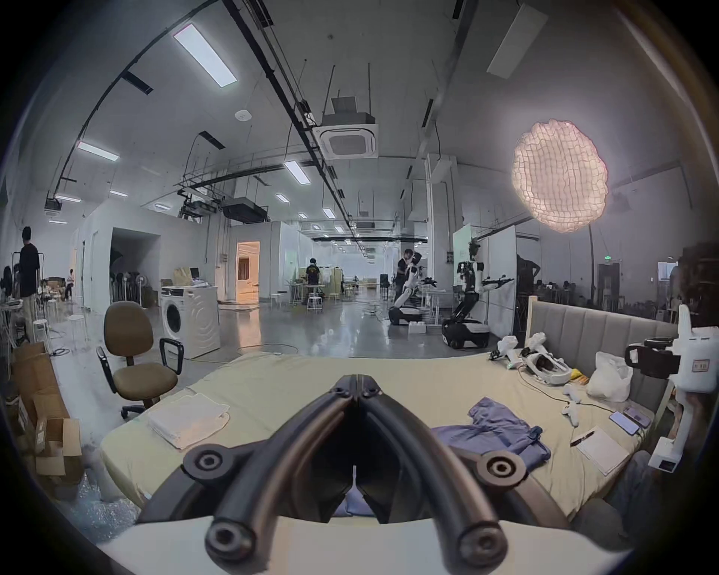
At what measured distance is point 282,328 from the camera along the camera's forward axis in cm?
393.6

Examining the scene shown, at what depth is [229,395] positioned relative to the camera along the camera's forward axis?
0.692 metres

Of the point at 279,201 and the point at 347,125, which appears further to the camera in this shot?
the point at 279,201

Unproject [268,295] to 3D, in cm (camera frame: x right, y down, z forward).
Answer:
(-319.0, 24.9, 693.8)

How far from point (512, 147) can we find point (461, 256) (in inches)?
176.29

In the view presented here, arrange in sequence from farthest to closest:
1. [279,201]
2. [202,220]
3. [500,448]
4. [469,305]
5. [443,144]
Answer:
1. [279,201]
2. [202,220]
3. [443,144]
4. [469,305]
5. [500,448]

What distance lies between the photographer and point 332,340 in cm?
326.4

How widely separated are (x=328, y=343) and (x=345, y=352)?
49.9 centimetres

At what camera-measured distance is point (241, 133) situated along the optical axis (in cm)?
435.4

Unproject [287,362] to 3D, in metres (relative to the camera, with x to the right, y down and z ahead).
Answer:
(-0.417, 0.426, 1.133)

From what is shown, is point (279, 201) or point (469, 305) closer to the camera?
point (469, 305)

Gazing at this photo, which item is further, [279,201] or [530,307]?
[279,201]

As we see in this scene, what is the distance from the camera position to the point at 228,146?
483.3 cm

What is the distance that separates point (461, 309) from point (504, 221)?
7137 mm

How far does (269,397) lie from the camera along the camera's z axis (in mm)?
737

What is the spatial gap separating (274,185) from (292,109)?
5.229 meters

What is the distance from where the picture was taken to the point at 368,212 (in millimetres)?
8352

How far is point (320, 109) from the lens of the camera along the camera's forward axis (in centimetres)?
398.9

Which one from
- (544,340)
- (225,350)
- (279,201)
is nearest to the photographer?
(544,340)

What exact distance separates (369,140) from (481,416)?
3695 mm

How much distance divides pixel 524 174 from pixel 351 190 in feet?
26.797

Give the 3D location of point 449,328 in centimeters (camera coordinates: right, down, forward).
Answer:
(125.5, 56.7, 277.0)

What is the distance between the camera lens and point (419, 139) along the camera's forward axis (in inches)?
199.52
